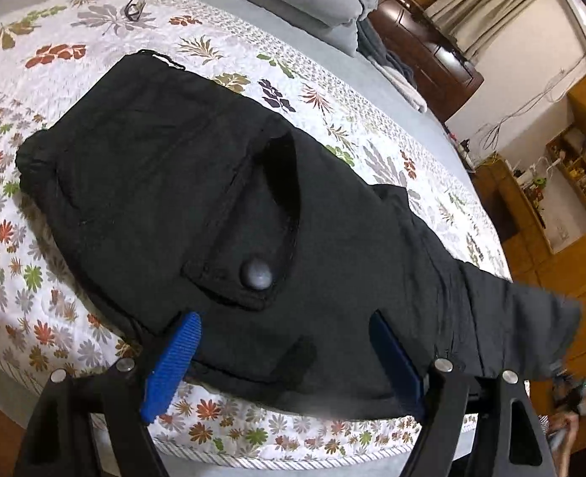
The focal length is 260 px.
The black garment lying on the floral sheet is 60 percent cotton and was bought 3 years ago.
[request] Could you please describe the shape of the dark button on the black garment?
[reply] Round and slightly domed
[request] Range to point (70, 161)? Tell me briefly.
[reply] Its depth is about 0.089 meters.
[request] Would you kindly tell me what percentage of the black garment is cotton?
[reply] The black garment is 60 percent cotton.
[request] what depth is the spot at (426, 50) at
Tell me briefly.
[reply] I'd estimate 1.321 meters.
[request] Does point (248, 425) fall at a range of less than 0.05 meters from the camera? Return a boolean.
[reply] False
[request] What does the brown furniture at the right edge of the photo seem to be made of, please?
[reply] It seems to be made of wood.
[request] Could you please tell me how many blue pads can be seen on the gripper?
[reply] There are two blue pads on the gripper.
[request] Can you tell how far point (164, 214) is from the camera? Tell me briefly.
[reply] That's 0.116 meters.
